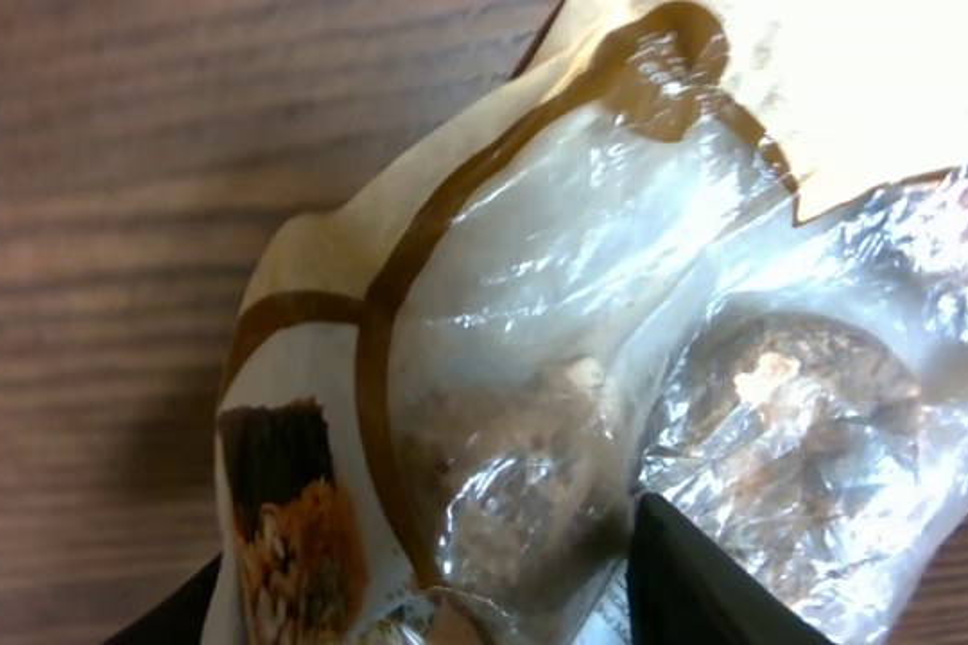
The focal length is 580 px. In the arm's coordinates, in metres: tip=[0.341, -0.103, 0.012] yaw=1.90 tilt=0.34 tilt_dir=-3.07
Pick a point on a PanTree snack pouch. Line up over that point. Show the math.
PanTree snack pouch: at (560, 332)
Spot straight below the gripper: (459, 530)
Gap right in the picture: about 0.016 m
Gap up in the picture: about 0.032 m
Picture right, in the arm's axes = (cos(yaw), sin(yaw)) = (cos(1.90), sin(1.90)) = (-0.323, 0.946)
Picture up, in the arm's axes = (-sin(yaw), cos(yaw)) = (-0.946, -0.323)
Move = gap right * picture right + gap up * picture up = 0.016 * (-0.323, 0.946) + 0.032 * (-0.946, -0.323) = (-0.035, 0.005) m
Target = tip + move = (0.341, -0.103) + (-0.035, 0.005) = (0.306, -0.098) m
Length of the move = sqrt((-0.035)^2 + 0.005^2) = 0.035 m
Lined up before the move (within 0.02 m)? 0.035 >= 0.02, so no
